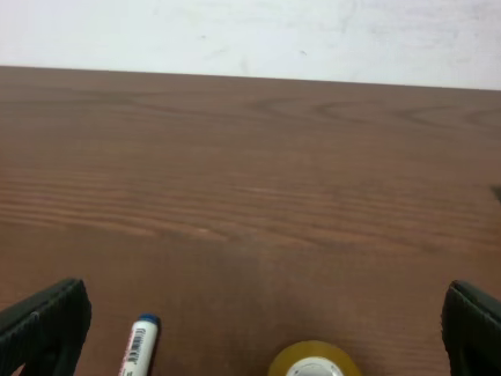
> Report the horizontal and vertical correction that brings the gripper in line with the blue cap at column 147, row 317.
left: 7.1 centimetres, then down: 11.9 centimetres
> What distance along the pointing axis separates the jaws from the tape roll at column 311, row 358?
roughly 7.4 centimetres
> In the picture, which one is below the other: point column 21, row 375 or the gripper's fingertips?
point column 21, row 375
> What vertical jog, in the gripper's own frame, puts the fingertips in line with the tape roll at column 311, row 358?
down: 12.0 centimetres
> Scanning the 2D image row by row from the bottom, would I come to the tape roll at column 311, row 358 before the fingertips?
yep
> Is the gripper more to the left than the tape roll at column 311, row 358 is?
yep
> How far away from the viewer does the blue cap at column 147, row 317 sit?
roughly 23.9 centimetres
